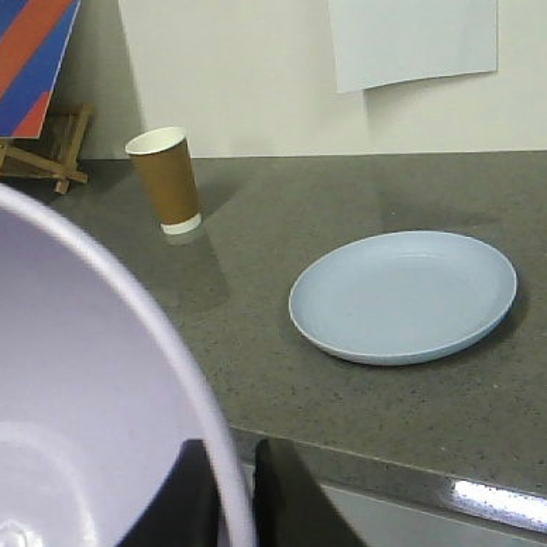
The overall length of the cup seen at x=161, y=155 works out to 153 millimetres.
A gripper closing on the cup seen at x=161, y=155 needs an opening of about 70 millimetres.
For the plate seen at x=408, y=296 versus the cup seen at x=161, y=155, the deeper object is the cup.
